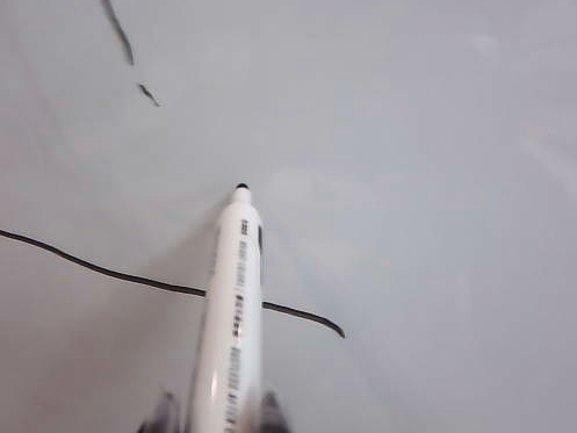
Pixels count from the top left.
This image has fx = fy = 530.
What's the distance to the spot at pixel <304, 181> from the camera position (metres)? Roughly 0.196 metres from the viewpoint.
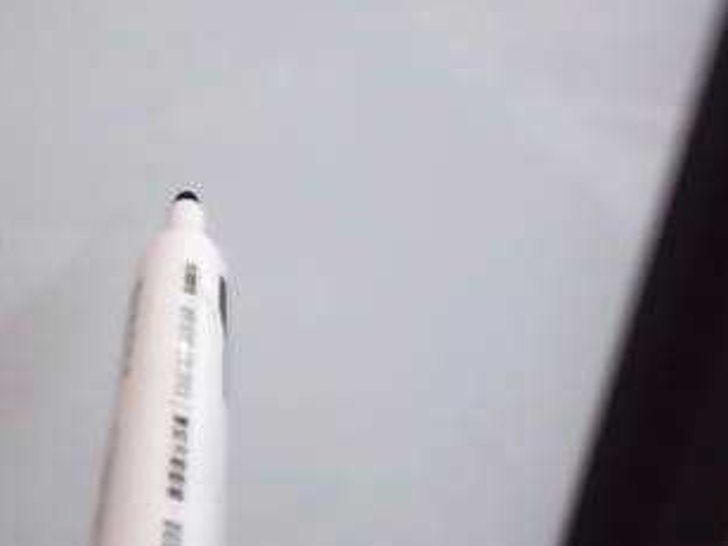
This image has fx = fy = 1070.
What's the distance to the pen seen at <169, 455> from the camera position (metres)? Roughly 0.115 metres from the viewpoint.
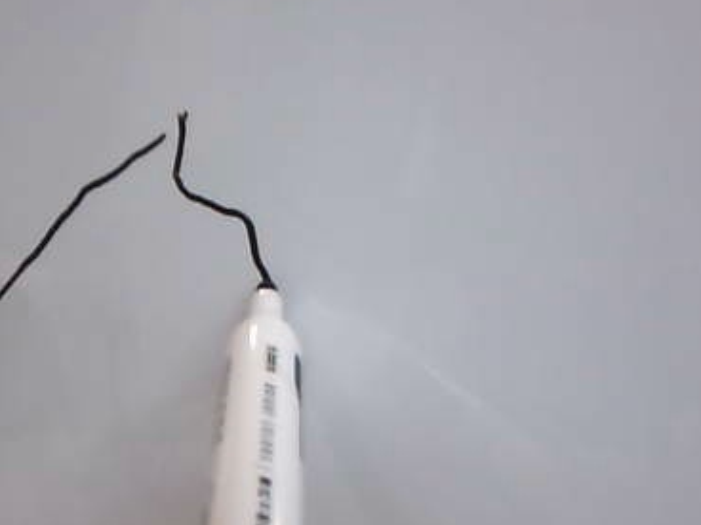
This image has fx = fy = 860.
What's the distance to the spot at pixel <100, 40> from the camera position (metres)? Roughly 0.216 metres from the viewpoint.
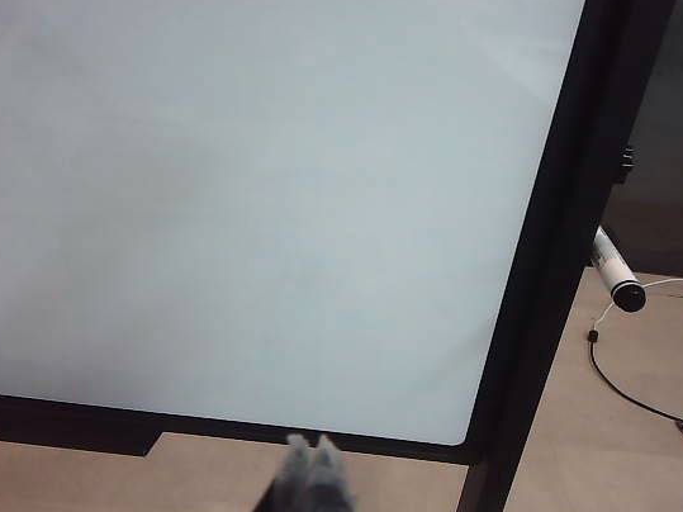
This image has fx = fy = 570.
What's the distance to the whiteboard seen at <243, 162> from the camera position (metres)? Roughly 0.329 metres from the viewpoint.
